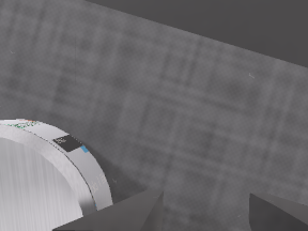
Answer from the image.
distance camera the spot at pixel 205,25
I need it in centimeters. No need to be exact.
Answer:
16 centimeters
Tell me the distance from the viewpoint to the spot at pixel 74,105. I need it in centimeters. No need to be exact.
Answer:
17 centimeters
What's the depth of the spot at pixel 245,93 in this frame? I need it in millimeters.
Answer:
164 millimeters
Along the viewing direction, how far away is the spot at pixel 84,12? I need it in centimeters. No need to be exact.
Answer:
17 centimeters
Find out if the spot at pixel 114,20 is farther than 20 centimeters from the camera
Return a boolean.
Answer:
False
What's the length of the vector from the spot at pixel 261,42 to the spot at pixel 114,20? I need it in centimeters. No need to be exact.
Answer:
7 centimeters
